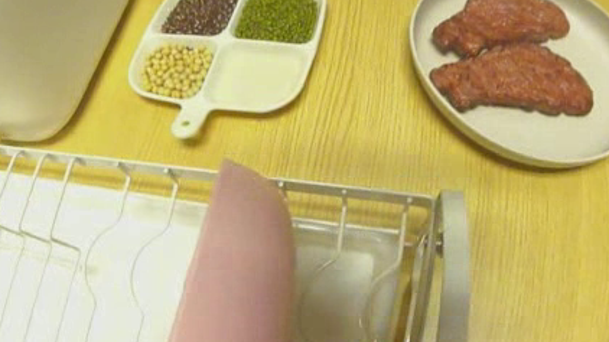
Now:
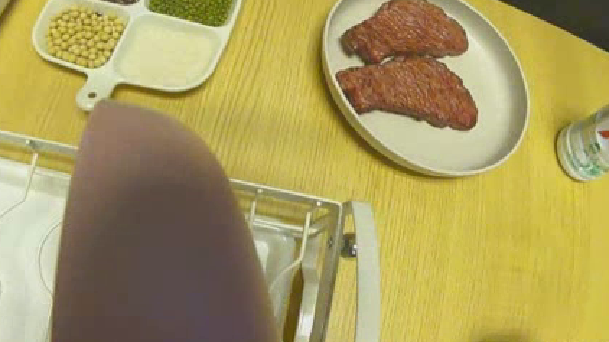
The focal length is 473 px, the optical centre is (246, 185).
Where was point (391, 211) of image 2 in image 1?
[510, 213]
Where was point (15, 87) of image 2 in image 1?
[118, 125]
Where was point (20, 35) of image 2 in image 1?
[119, 76]
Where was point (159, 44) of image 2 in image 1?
[248, 67]
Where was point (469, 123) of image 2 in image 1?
[584, 106]
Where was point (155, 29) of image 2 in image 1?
[242, 54]
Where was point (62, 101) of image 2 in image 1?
[161, 133]
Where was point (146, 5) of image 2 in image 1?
[232, 33]
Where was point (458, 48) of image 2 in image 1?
[559, 29]
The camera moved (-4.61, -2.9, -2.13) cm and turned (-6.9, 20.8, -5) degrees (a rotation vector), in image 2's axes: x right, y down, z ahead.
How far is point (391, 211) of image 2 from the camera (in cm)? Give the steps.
Match in image 1: (510, 213)
Lens distortion: too large to triangulate
Depth by eye: about 34.3 cm
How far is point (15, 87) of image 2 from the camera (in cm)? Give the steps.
Match in image 1: (118, 125)
Lens distortion: too large to triangulate
Depth by eye: about 32.7 cm
